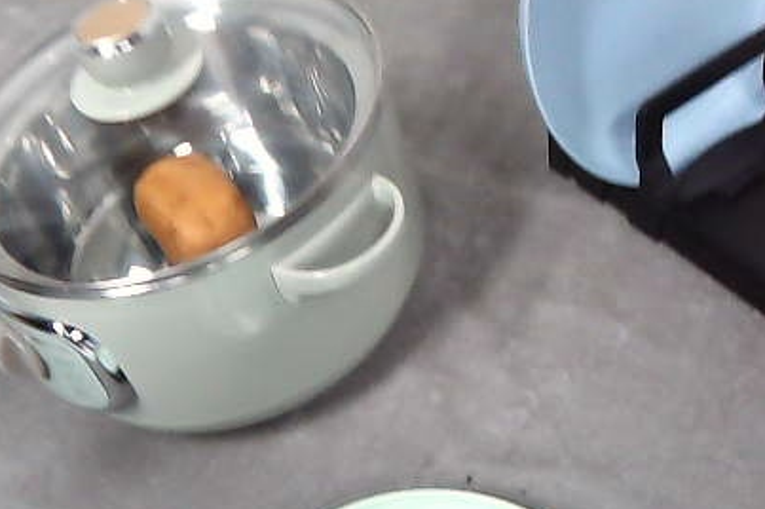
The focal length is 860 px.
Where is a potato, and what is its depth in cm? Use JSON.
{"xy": [192, 207], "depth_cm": 46.8}
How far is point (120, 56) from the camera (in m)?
0.407
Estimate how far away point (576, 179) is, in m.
0.544
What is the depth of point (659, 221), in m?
0.493
